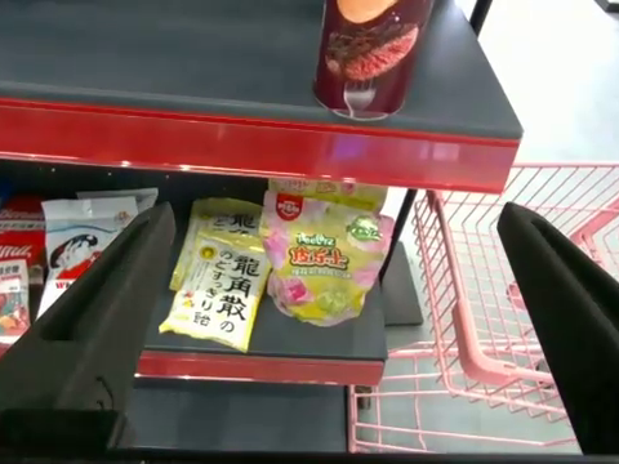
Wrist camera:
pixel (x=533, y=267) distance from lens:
11cm
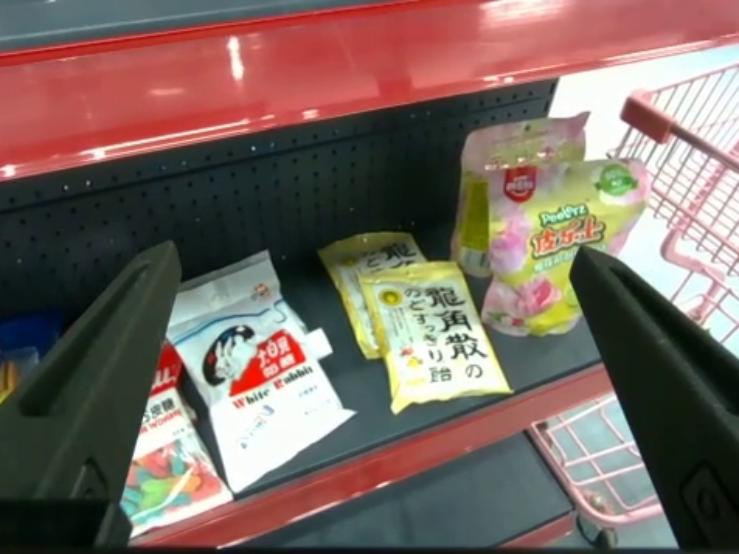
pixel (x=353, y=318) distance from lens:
60cm
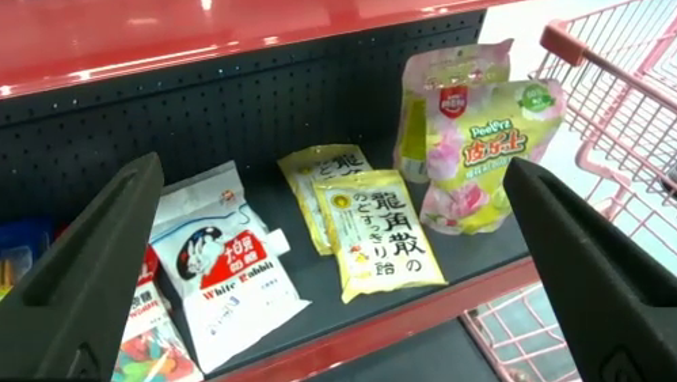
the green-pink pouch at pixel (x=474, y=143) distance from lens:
54cm
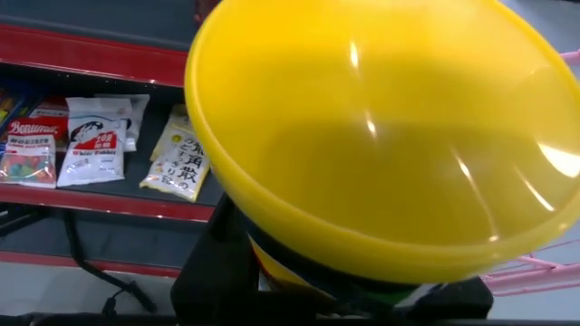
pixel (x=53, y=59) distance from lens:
33cm
